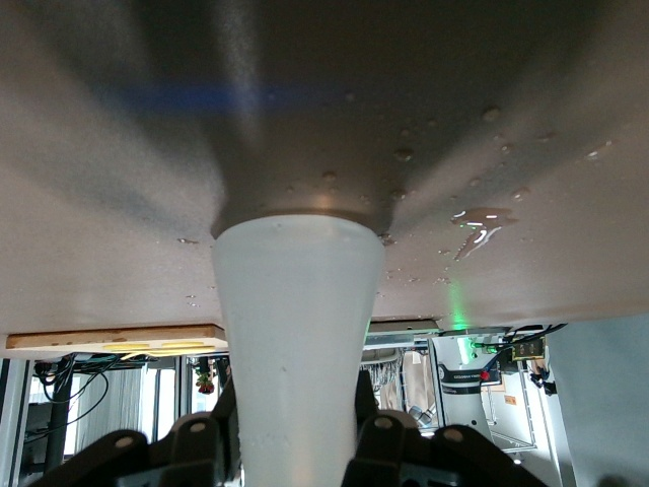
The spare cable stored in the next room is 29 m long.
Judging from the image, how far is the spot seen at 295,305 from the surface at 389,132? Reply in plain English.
Best guess: 6.3 centimeters.
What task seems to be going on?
Picking up or placing a plastic cup
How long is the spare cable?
The spare cable is 29 m long.
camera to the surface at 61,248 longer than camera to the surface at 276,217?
Yep
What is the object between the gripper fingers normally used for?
It looks like a plastic cup, which is normally used for holding drinks.
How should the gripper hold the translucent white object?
Grip it gently so its thin-looking walls don't get squeezed out of shape.
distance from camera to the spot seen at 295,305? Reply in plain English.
12.7 centimeters from the camera.
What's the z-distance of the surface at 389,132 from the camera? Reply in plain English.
The surface at 389,132 sits about 9.1 centimeters away.
